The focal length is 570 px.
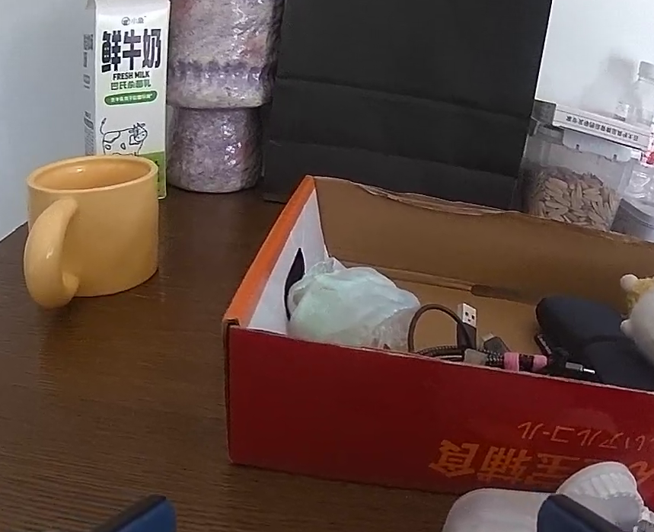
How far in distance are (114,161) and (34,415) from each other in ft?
0.73

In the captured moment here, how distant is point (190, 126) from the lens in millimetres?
573

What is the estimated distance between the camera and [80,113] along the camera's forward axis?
674 millimetres

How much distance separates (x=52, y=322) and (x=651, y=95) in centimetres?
66.4

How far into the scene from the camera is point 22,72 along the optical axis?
65.6 cm

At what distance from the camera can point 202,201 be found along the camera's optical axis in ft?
1.88

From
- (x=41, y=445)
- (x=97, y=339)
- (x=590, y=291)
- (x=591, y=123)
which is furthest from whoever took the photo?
(x=591, y=123)

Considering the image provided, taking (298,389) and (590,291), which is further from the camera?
(590,291)

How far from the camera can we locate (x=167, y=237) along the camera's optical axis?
474 mm

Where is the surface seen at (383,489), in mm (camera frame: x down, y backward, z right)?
(95, -230, 24)

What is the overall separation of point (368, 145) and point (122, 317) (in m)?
0.32

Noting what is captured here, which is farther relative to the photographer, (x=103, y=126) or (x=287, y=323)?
(x=103, y=126)

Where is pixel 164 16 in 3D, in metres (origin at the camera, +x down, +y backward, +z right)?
(-0.241, -0.490, -0.153)

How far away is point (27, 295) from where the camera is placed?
36.2 cm

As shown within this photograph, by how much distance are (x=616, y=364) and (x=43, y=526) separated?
0.31 meters

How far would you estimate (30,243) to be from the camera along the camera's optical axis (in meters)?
0.30

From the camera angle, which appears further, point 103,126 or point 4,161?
point 4,161

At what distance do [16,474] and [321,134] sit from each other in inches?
17.11

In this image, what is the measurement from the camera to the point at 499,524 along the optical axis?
0.17m

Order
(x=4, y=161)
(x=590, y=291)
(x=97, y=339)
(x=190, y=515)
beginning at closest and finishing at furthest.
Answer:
(x=190, y=515) → (x=97, y=339) → (x=590, y=291) → (x=4, y=161)

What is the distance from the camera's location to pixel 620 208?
0.59 meters

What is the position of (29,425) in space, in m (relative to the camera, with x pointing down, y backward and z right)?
(0.073, -0.244, -0.148)

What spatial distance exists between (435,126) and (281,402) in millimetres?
403
